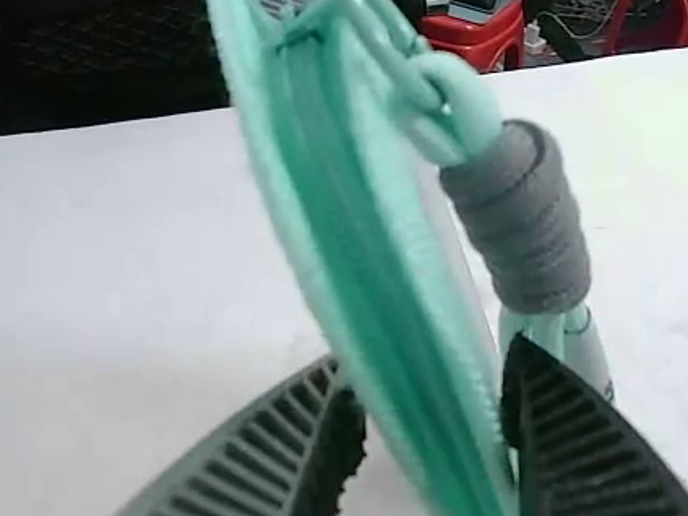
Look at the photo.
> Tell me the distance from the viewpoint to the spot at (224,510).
about 9.9 centimeters
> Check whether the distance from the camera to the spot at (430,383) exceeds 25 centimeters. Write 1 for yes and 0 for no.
0
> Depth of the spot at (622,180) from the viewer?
about 42.7 centimeters
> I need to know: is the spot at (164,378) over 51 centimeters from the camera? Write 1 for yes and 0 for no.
0
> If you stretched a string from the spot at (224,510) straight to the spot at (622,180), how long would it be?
about 38.3 centimeters
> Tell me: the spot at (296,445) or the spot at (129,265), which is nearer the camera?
the spot at (296,445)
